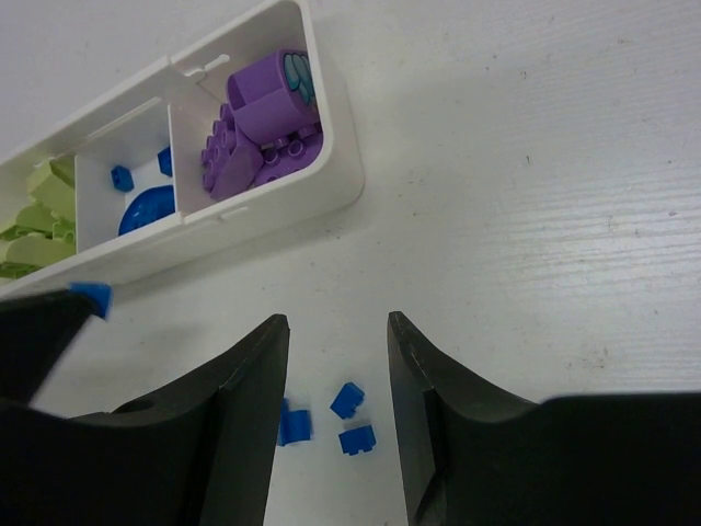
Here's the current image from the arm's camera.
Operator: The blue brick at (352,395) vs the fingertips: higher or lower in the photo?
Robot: lower
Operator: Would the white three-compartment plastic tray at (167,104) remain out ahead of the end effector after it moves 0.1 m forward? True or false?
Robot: true
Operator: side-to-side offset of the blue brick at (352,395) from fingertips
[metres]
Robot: right 0.005 m
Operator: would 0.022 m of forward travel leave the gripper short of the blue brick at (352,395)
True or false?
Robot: false
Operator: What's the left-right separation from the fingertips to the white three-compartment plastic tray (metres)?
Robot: left 0.105 m
